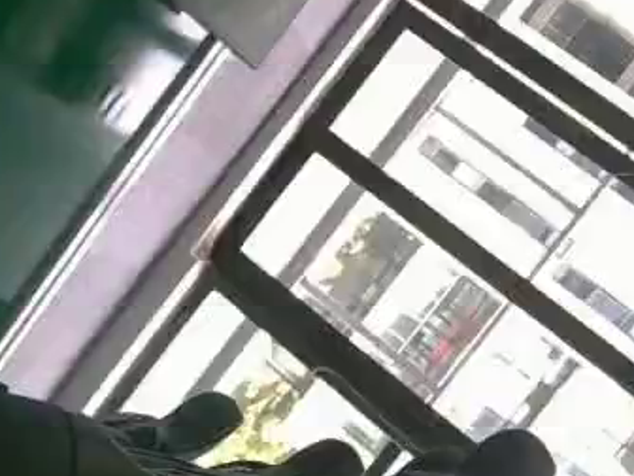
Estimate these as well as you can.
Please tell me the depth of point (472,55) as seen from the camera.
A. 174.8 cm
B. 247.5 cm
B. 247.5 cm

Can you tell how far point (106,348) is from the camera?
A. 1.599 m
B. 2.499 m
B. 2.499 m

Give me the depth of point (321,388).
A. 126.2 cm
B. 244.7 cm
B. 244.7 cm

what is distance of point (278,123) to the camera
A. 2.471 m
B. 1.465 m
A. 2.471 m

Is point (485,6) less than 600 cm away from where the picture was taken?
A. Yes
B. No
A. Yes

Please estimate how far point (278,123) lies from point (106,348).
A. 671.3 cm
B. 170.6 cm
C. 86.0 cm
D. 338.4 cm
C. 86.0 cm

